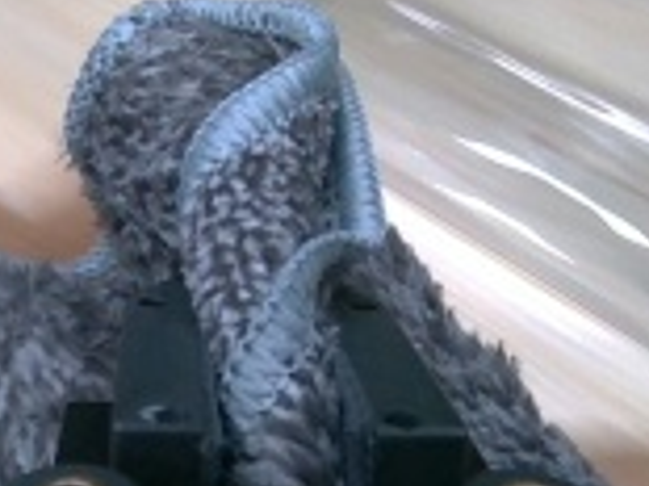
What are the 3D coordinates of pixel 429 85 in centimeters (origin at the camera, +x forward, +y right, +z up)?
(39.1, 4.1, 6.4)

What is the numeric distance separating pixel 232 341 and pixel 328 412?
1.2 cm

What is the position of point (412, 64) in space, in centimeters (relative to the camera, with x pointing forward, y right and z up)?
(40.2, 3.5, 7.5)

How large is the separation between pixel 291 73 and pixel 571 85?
28.8cm

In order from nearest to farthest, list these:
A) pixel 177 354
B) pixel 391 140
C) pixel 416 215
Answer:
pixel 177 354 → pixel 416 215 → pixel 391 140

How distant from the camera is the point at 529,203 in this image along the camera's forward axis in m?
0.345

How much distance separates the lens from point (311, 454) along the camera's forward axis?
0.086 m

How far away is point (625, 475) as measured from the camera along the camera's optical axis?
26.8 centimetres

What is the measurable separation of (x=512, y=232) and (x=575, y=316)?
0.040 m

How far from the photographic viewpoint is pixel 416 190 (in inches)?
13.64

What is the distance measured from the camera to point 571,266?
0.324 metres

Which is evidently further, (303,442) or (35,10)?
(35,10)

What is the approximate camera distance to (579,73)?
402 mm

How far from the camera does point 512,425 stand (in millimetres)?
102

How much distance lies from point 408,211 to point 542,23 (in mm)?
140

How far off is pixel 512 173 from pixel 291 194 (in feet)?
0.838

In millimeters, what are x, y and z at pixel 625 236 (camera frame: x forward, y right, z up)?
(336, 101, 2)

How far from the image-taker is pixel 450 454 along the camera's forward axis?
7.6 centimetres

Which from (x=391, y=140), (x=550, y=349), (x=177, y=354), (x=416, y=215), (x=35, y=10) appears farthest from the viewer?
(x=35, y=10)

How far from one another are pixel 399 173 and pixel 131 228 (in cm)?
23.0

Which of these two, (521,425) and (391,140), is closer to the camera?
(521,425)

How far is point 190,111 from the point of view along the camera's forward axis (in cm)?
13.9
